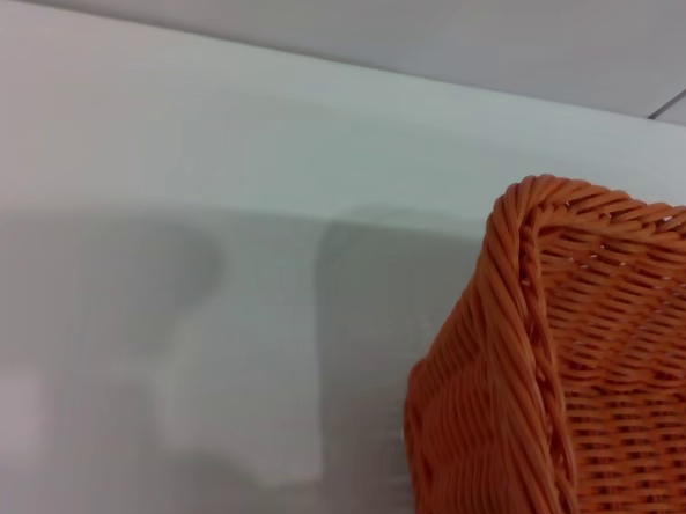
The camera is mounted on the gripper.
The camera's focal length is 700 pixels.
What's the camera's distance to the surface at x=43, y=53, in cm? Just the number.
27.4
Please verify whether the lens is less than 50 cm from the surface at x=282, y=358. (yes/no)
yes
Pick the nearer of the surface at x=138, y=111 and the surface at x=150, y=386.
surface at x=150, y=386
